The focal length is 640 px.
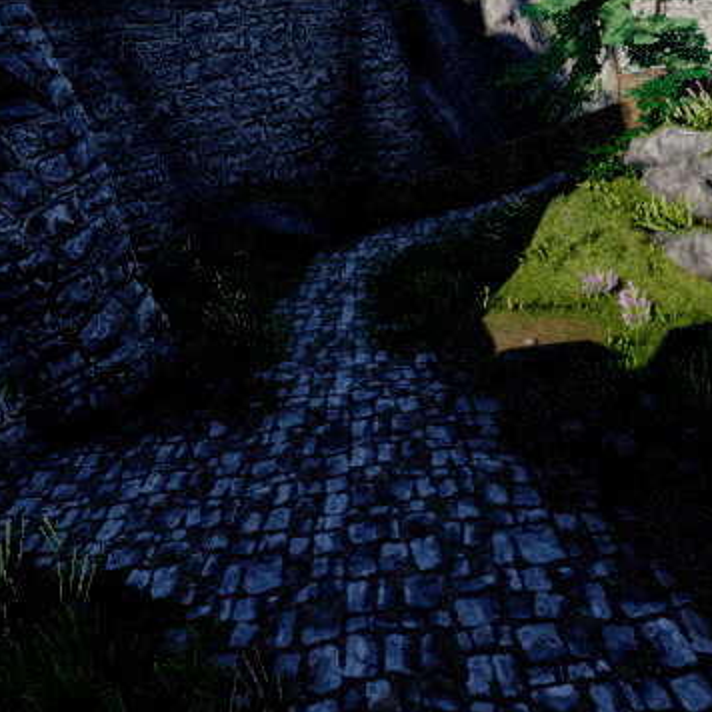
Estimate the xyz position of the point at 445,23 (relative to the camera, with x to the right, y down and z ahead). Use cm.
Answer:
(277, -1043, 1896)

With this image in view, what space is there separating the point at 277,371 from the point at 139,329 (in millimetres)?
2723

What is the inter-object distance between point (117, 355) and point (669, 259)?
9430 millimetres

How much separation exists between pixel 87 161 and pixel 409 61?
40.8 feet

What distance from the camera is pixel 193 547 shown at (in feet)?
24.5

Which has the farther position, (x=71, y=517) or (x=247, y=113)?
(x=247, y=113)

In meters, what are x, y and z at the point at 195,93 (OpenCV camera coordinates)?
(-4.53, -7.38, 16.83)

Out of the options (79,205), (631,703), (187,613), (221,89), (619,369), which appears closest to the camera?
(631,703)

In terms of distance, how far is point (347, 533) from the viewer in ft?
23.7

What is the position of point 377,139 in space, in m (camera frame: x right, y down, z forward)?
(0.62, -6.74, 19.11)

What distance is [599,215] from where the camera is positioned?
40.6ft

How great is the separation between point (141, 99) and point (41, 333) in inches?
369

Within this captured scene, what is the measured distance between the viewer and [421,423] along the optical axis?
8.77 meters

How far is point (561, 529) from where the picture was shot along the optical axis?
22.4 feet

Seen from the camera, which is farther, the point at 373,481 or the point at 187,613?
the point at 373,481

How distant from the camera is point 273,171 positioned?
18.8 m

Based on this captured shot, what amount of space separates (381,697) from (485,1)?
2030 cm

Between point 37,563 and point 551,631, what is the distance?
5.58 m

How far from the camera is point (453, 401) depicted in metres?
9.32

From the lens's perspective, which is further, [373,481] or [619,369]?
[619,369]

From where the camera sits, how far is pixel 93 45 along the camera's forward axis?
49.4 ft

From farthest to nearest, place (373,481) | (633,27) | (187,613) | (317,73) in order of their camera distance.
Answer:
(317,73) → (633,27) → (373,481) → (187,613)

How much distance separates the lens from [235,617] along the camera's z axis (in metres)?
6.54
